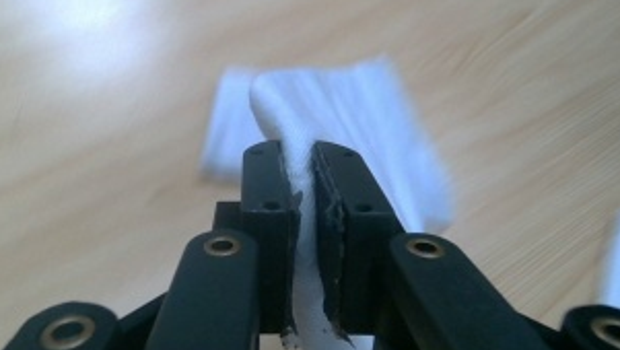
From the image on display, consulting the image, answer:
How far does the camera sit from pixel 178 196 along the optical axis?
223 millimetres

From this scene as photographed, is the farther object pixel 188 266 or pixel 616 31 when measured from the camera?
pixel 616 31

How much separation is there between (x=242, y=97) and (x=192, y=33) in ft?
0.206

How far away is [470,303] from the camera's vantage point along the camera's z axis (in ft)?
0.210

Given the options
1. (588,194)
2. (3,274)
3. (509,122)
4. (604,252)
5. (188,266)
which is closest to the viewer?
(188,266)

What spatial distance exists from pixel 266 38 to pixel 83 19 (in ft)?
0.393

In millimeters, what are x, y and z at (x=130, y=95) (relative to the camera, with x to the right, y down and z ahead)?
(-105, -46, 253)

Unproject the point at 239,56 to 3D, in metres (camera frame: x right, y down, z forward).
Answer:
(-0.045, -0.076, 0.286)

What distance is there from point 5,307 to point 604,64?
1.323 feet

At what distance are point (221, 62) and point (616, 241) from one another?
0.805 ft

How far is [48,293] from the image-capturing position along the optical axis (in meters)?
0.185

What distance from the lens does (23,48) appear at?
25.9cm

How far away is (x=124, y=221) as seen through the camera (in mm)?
210

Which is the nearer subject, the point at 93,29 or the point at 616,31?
the point at 93,29

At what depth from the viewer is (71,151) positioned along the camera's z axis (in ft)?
0.741

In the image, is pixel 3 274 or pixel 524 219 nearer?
pixel 3 274

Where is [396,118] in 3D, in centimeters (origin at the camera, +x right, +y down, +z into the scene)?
(5.1, -3.4, 27.5)

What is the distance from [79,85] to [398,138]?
188 mm

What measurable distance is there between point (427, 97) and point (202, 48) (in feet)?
0.481

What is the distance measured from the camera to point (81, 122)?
23.7 cm

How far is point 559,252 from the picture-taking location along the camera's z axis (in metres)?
0.246

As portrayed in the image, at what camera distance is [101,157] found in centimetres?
22.8

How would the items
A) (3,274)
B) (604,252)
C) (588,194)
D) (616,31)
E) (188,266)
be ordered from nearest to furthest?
(188,266) → (3,274) → (604,252) → (588,194) → (616,31)
